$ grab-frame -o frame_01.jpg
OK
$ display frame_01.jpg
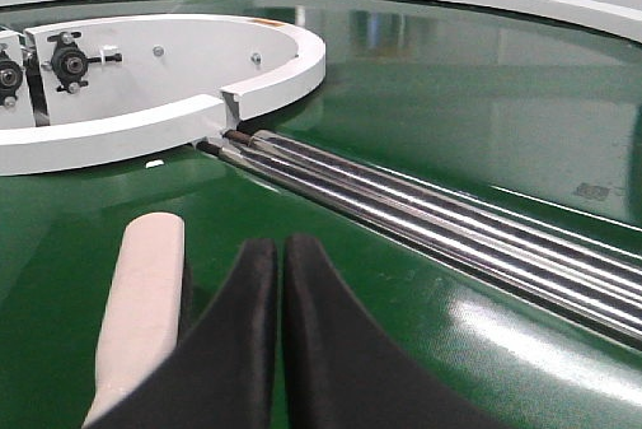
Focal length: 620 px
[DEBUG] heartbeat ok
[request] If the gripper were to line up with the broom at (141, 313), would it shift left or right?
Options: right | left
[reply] left
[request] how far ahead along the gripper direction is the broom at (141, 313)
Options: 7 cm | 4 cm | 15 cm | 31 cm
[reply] 15 cm
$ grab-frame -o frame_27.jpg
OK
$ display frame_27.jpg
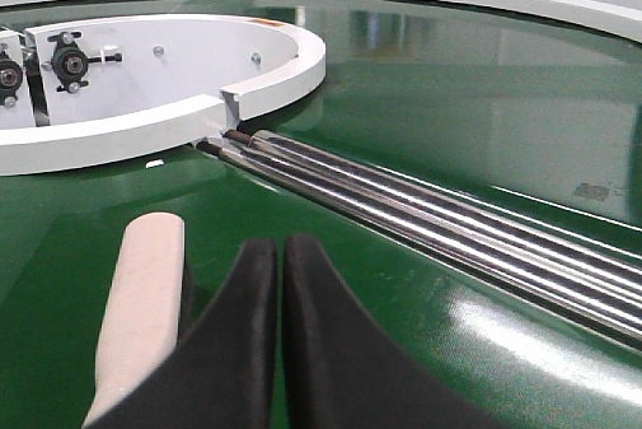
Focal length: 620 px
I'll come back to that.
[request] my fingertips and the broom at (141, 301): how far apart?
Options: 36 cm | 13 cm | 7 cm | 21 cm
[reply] 21 cm
